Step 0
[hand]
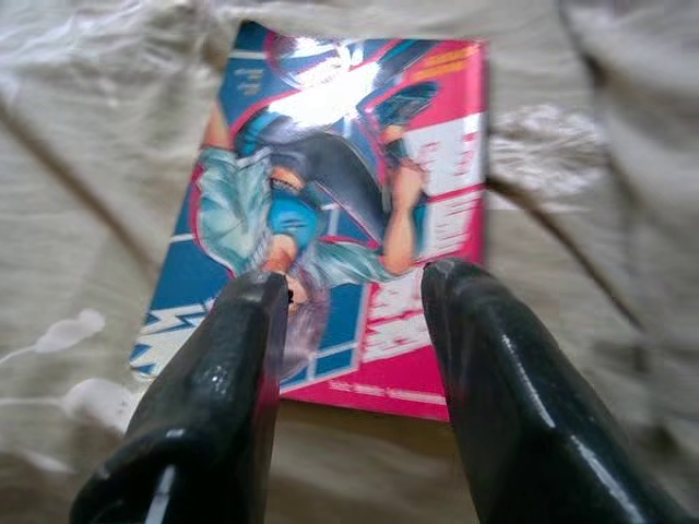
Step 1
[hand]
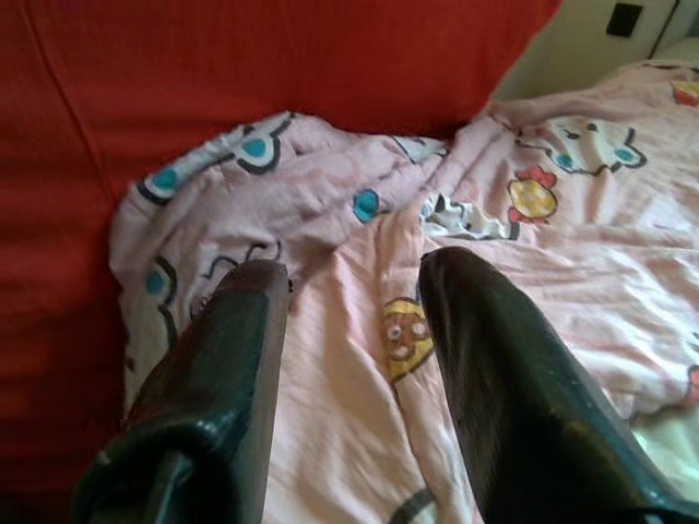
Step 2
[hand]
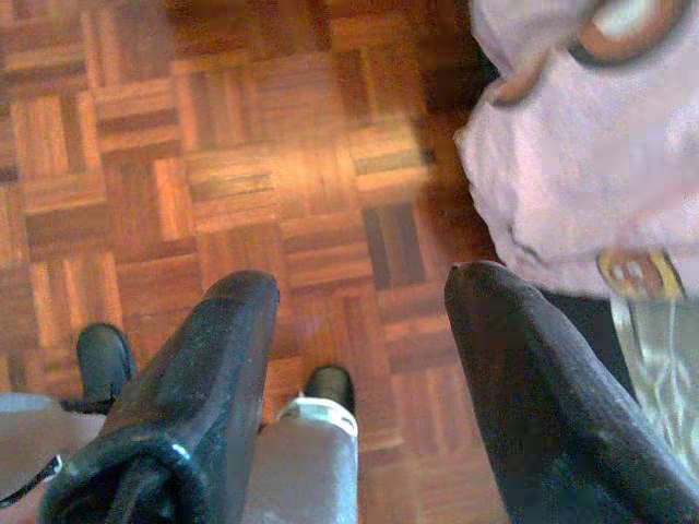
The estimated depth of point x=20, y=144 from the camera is 67.2 cm.
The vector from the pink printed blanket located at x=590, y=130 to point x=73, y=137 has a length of 69.8 cm.
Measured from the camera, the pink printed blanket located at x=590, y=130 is 36.8 cm away.
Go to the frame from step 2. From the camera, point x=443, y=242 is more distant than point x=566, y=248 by 23.0 cm.
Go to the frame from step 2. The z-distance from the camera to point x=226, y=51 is 67.5 cm.
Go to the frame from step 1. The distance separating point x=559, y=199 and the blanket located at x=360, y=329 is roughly 38.1 cm.
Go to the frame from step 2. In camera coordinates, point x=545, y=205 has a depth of 43.1 cm.
